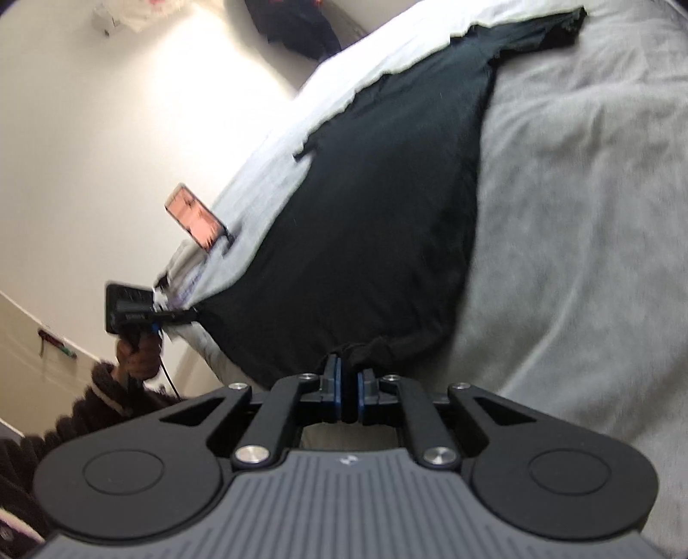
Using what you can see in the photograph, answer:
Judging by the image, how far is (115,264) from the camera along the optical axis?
150.3 cm

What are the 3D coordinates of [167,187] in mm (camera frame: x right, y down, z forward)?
(-1108, -615, 1705)

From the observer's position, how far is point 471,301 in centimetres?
15.7

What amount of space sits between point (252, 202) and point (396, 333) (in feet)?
2.224

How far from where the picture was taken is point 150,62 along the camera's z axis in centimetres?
154.1

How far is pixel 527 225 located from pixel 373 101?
46.2 centimetres

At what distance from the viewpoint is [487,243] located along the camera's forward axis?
0.549 ft

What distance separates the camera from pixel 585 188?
0.426 ft

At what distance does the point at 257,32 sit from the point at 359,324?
294.5 centimetres

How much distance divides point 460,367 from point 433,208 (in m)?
0.111

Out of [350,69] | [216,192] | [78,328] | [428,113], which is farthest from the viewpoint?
[216,192]

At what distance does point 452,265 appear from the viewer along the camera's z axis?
0.576 feet

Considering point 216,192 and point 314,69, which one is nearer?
point 216,192

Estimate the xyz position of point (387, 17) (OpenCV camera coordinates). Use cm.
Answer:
(33.7, -220.9, 192.6)

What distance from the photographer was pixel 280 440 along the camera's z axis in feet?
0.204

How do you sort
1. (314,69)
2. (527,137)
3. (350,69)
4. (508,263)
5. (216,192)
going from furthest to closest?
(314,69) > (216,192) > (350,69) > (527,137) > (508,263)

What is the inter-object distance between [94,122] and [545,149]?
231.3cm

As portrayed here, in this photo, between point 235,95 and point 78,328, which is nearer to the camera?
point 78,328

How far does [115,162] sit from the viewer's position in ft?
4.852

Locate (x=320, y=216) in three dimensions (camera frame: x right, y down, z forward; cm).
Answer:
(-2.8, -7.9, 35.6)

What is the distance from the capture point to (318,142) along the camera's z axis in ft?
1.936

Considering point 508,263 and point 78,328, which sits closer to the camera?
point 508,263

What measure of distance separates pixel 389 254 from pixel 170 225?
6.204ft
